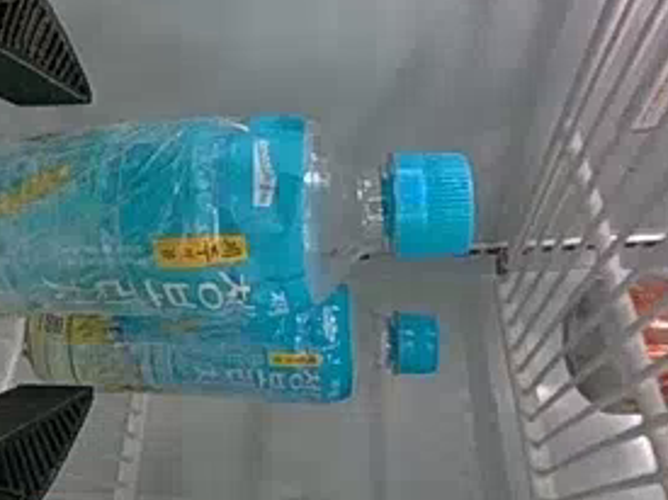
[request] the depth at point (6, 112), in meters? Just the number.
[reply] 0.251
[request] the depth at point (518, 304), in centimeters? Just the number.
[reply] 39.0
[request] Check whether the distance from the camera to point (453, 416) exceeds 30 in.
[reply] No
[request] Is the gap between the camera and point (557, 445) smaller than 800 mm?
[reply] Yes
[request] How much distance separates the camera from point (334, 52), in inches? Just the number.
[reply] 10.1
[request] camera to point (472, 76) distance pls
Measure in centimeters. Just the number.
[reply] 27.3
